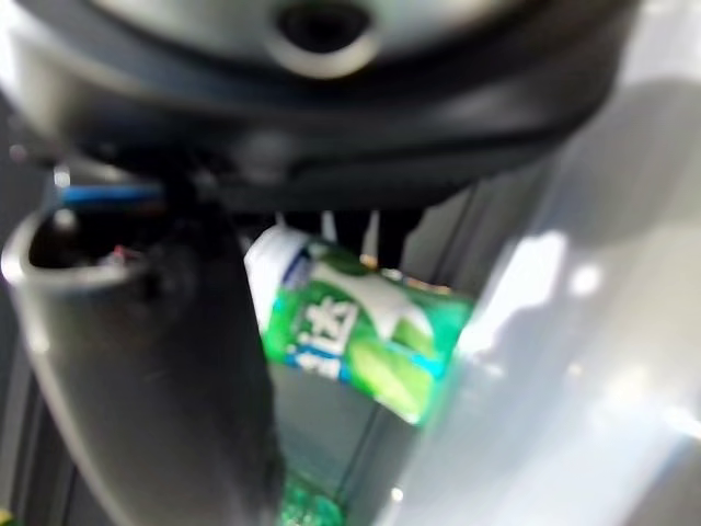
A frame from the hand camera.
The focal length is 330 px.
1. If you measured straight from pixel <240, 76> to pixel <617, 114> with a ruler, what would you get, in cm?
7.5
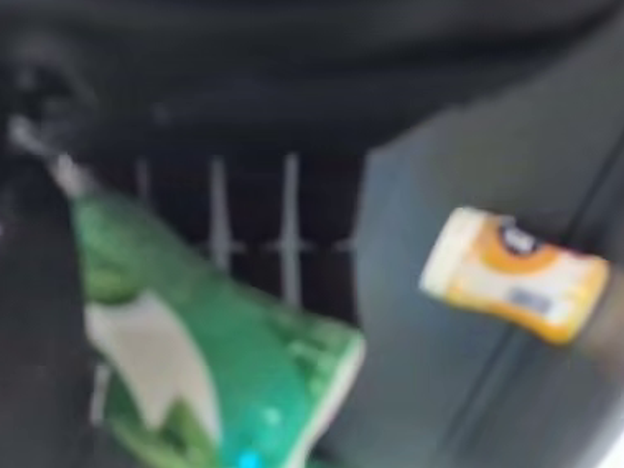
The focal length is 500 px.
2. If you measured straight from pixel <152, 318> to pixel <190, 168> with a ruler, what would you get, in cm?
3.3
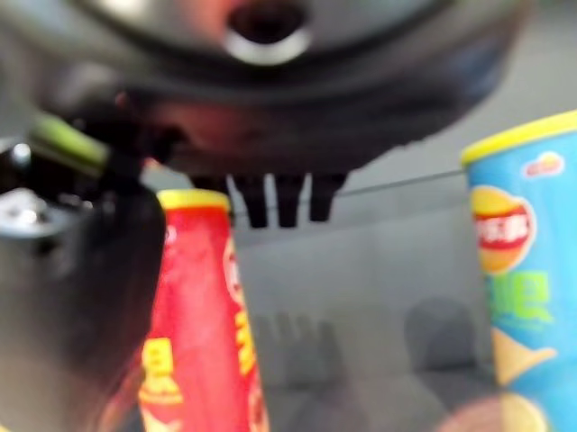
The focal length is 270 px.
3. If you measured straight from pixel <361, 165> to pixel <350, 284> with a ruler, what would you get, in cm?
27.0
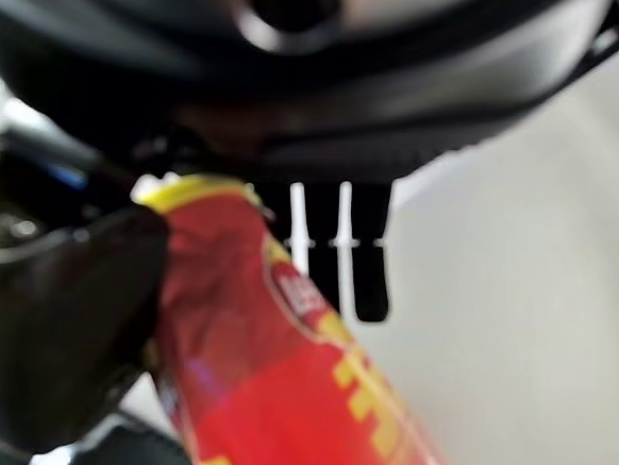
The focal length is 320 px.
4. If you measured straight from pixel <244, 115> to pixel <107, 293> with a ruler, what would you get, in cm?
4.4
